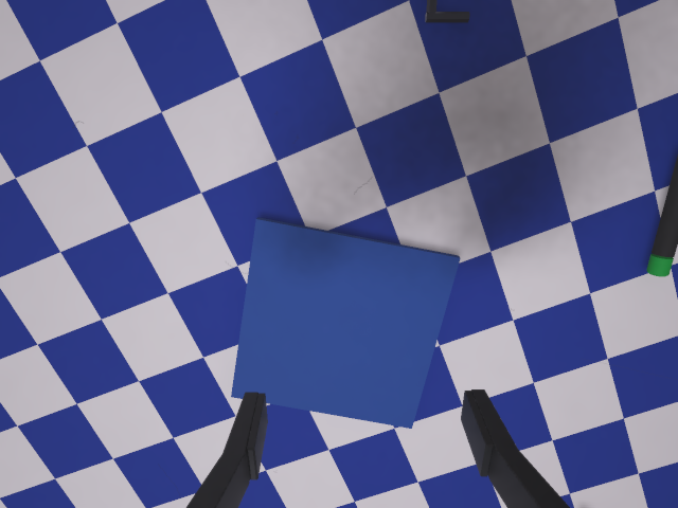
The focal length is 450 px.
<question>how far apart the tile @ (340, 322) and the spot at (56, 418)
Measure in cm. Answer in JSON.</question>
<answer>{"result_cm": 16.9}</answer>
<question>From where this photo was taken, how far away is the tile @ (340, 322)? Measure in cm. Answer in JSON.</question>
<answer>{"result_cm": 22.6}</answer>
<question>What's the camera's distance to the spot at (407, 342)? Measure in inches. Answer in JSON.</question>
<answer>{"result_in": 9.0}</answer>
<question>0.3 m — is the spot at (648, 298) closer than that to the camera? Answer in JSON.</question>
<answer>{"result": true}</answer>
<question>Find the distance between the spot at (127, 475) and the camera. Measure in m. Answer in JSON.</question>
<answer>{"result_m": 0.261}</answer>
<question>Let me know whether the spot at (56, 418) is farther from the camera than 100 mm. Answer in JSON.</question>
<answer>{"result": true}</answer>
